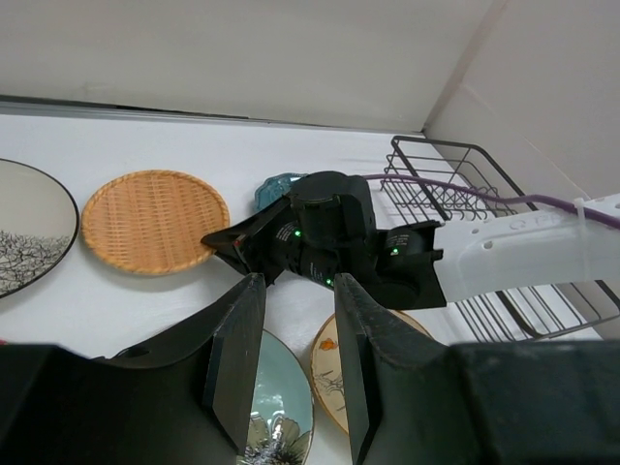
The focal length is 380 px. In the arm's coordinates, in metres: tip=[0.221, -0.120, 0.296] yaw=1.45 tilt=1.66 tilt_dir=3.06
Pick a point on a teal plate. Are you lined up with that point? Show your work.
Teal plate: at (281, 428)
Where the gripper would land, going straight down: (199, 463)
Gap right in the image ≈ 0.075 m
Gap up in the image ≈ 0.037 m
Image right, in the arm's axes = (cos(yaw), sin(yaw)) = (cos(1.45), sin(1.45)) = (0.121, 0.993)
Image up, in the arm's axes = (-sin(yaw), cos(yaw)) = (-0.993, 0.121)
Move = gap right × image right + gap up × image up = 0.075 × (0.121, 0.993) + 0.037 × (-0.993, 0.121) = (-0.028, 0.079) m
Goal = tip + move = (0.221, -0.120) + (-0.028, 0.079) = (0.193, -0.041) m
Distance to move = √((-0.028)² + 0.079²) = 0.084 m
Lined up (within 0.02 m)? 0.084 ≥ 0.02, so no
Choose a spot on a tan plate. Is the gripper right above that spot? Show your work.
Tan plate: at (147, 220)
Where the gripper would land, going straight down: (199, 463)
Gap right in the image ≈ -0.123 m
Gap up in the image ≈ 0.268 m
Image right, in the arm's axes = (cos(yaw), sin(yaw)) = (cos(1.45), sin(1.45)) = (0.121, 0.993)
Image up, in the arm's axes = (-sin(yaw), cos(yaw)) = (-0.993, 0.121)
Move = gap right × image right + gap up × image up = -0.123 × (0.121, 0.993) + 0.268 × (-0.993, 0.121) = (-0.281, -0.090) m
Goal = tip + move = (0.221, -0.120) + (-0.281, -0.090) = (-0.060, -0.210) m
Distance to move = √((-0.281)² + (-0.090)²) = 0.295 m
Lined up (within 0.02 m)? 0.295 ≥ 0.02, so no
